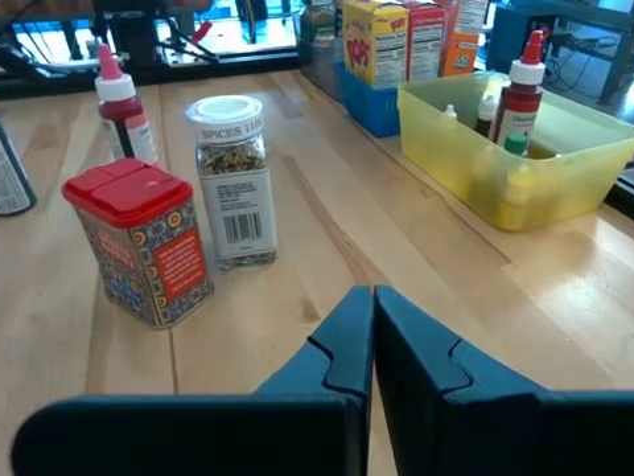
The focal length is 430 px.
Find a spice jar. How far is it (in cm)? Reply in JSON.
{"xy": [226, 117], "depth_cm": 24.2}
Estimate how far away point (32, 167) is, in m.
0.42
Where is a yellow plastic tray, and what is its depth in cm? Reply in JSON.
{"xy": [522, 192], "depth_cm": 31.1}
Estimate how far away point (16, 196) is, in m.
0.35
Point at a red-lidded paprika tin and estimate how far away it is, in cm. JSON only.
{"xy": [132, 200], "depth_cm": 21.9}
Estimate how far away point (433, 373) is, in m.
0.07
